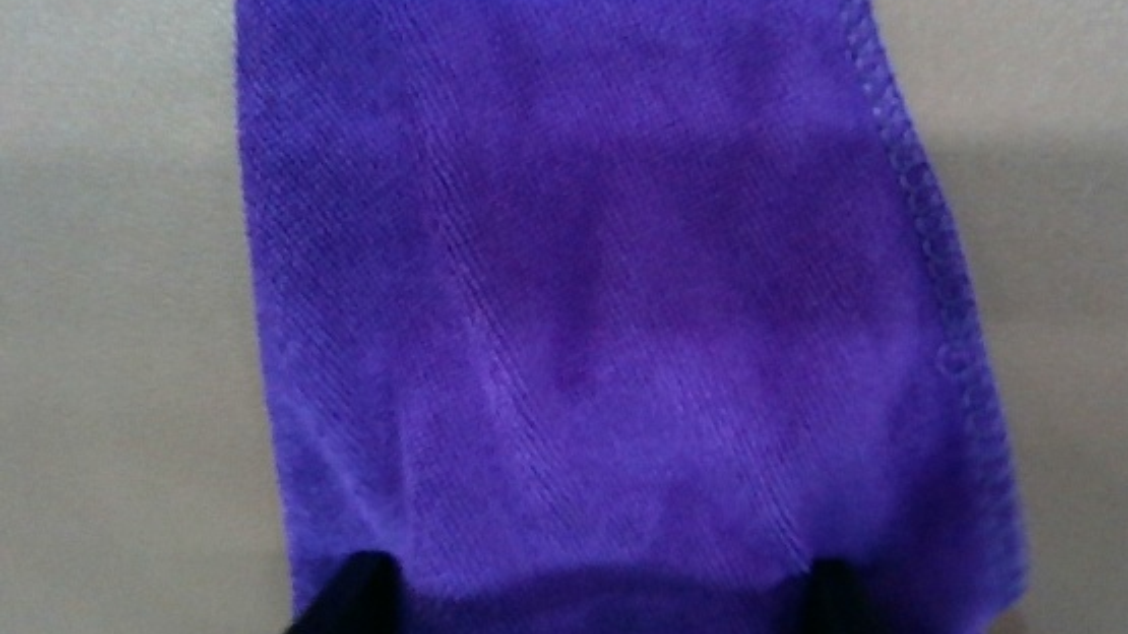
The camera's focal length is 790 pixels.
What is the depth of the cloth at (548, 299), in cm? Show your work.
True span ~ 11.2 cm
Edges: (260, 341), (956, 240)
Apparent span = sqrt((956 - 260)**2 + (341 - 240)**2) = 703 px
Distance = focal length * true span / apparent span = 790 * 11.2 / 703 = 12.6 cm
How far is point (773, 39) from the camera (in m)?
0.117
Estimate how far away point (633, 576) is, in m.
0.130
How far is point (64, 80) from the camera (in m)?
0.123
